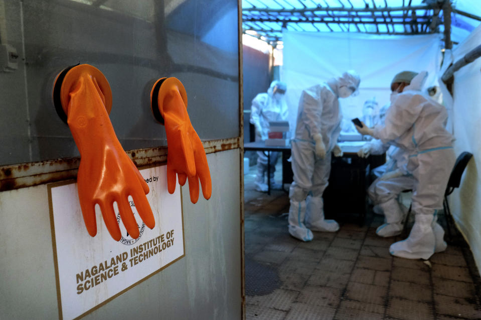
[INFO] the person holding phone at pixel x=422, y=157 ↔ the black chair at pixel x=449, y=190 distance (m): 0.7
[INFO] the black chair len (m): 0.9
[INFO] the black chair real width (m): 0.4
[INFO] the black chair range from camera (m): 4.4
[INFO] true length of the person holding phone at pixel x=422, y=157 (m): 1.5
